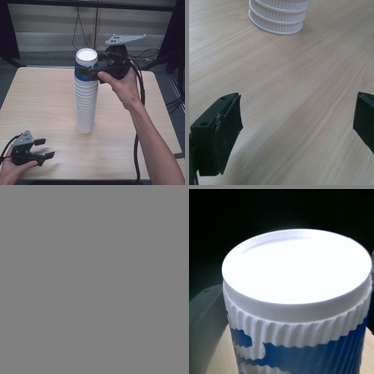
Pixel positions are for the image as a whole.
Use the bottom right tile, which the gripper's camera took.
Relative to the camera, point (269,218) sits at a depth of 119.1 centimetres.
Point (329,205) and point (210,251) are 87.6 centimetres apart.
The depth of point (358,208) is 127.0 centimetres.
The distance from point (358,208) to point (210,268) is 108.8 centimetres.
The camera is separated from point (329,205) by 130.2 centimetres.
Judging by eye, point (271,200) is 113.7 centimetres from the camera.
Point (298,192) sits 117.4 centimetres from the camera.
Point (271,200) and point (298,192) are 18.6 centimetres apart.
